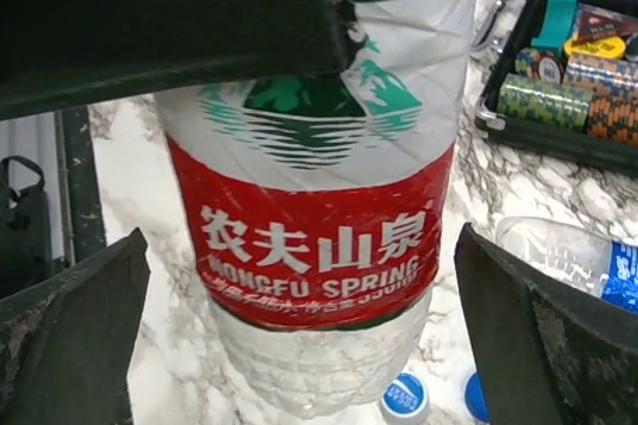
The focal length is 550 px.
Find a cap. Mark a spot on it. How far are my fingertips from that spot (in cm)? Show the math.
Where the fingertips would meet: at (300, 250), depth ≈ 14.9 cm
Cap: at (405, 406), depth ≈ 32.3 cm
Ahead = object depth - fingertip depth = 32.3 - 14.9 = 17.4 cm
Right of the fingertips ≈ 5.5 cm
Down from the fingertips ≈ 11.5 cm
Total distance = √(ahead² + right² + down²) = √(17.4² + 5.5² + 11.5²) = 21.6 cm
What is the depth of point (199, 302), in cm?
40.7
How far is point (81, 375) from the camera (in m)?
0.11
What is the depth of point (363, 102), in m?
0.09
